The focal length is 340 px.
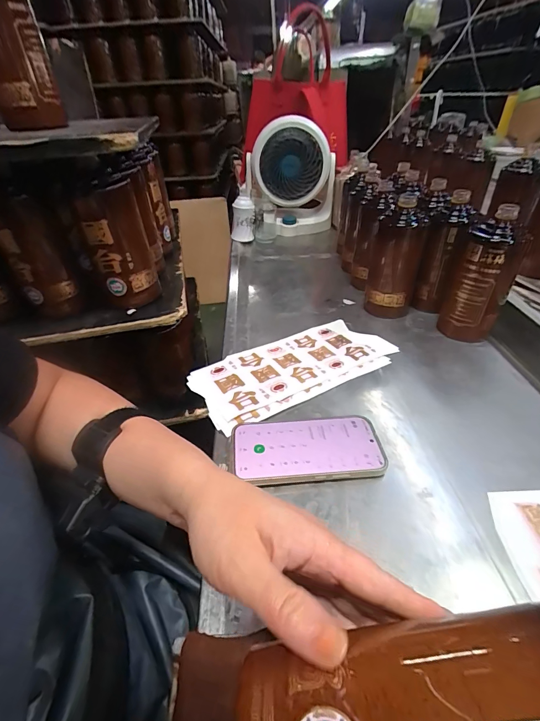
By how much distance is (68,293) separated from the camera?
470 millimetres

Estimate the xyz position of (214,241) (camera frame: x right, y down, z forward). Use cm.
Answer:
(-29.2, -62.3, 178.5)

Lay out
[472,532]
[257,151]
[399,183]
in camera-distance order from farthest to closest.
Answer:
[257,151]
[399,183]
[472,532]

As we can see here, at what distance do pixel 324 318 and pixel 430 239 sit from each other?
0.205 meters

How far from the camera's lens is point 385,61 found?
1.213m

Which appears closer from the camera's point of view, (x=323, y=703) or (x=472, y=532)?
(x=323, y=703)

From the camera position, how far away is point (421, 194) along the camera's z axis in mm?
615

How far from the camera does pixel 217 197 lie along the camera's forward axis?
1.638m

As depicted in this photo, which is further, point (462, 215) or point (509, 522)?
point (462, 215)

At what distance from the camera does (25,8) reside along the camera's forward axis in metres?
0.397

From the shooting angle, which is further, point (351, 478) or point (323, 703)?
point (351, 478)

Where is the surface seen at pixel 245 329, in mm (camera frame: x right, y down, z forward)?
(-40, -51, 559)

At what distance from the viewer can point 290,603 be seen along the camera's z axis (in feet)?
0.514

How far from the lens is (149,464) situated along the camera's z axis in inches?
9.95

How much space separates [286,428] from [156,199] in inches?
17.94

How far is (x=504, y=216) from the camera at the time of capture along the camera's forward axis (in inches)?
18.01

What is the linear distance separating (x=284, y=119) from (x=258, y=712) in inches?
38.05

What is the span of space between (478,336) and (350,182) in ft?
1.378

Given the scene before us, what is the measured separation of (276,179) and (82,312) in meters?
0.611

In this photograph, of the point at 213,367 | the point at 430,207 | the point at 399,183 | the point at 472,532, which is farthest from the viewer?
the point at 399,183

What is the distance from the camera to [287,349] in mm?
520

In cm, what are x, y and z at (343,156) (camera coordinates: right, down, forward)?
(21.6, -59.3, 99.2)

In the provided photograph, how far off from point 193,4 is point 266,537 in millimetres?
1710
